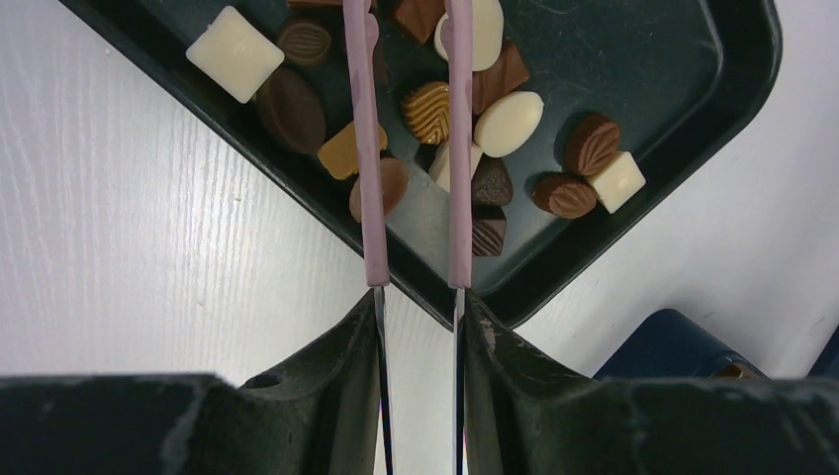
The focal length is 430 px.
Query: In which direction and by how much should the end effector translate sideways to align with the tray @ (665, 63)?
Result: Should be 138 millimetres right.
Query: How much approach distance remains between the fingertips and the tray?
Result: 147 millimetres more.
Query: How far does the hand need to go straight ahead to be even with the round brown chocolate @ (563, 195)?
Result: It's 90 millimetres.
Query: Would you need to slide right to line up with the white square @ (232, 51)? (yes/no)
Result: No
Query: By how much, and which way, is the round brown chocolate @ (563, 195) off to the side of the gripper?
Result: About 79 millimetres right.
